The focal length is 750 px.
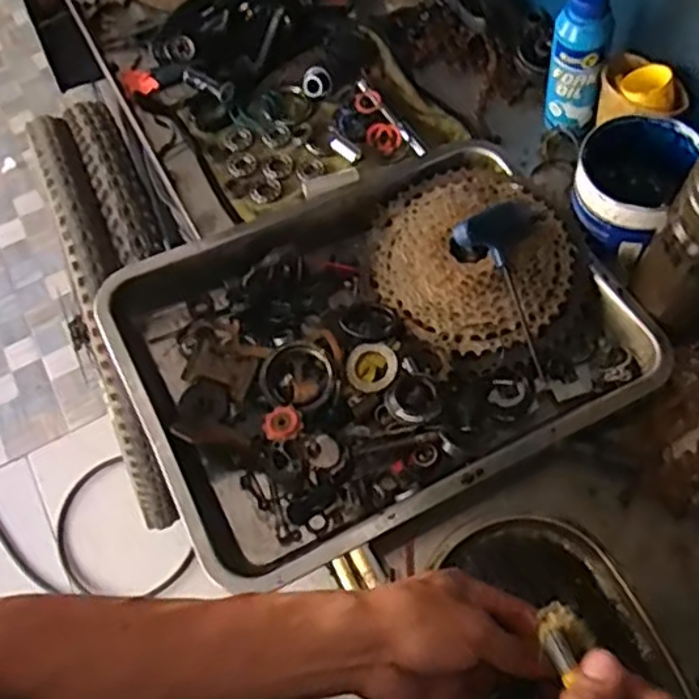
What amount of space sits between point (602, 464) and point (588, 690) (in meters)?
0.249

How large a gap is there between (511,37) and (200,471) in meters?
0.536

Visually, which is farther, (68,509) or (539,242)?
(68,509)

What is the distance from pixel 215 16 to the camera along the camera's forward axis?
77.7 centimetres

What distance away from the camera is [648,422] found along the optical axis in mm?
604

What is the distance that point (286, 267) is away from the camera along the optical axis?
0.646m

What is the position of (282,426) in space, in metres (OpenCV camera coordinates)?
(-0.052, 0.059, 0.573)

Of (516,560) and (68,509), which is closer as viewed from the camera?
(516,560)

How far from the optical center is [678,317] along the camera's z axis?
0.588m

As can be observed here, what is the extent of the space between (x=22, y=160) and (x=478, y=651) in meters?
1.787

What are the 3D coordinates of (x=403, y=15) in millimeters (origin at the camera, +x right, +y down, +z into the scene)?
(60, -368, 823)

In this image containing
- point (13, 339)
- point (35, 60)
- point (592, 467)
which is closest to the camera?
point (592, 467)

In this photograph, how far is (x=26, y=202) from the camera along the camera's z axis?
1816 millimetres

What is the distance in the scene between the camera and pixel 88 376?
1551mm

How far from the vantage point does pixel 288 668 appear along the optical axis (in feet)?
1.347

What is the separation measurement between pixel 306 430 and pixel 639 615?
0.276m

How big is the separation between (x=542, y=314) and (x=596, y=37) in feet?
0.786

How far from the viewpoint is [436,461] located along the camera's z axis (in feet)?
1.863

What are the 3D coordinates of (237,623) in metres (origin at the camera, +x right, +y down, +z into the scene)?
(-0.061, 0.150, 0.408)

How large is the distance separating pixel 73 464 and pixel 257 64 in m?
1.043

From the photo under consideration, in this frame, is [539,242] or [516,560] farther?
[539,242]

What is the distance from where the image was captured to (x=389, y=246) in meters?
0.663

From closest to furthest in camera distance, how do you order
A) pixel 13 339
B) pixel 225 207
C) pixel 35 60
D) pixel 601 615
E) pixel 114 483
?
pixel 601 615 < pixel 225 207 < pixel 114 483 < pixel 13 339 < pixel 35 60
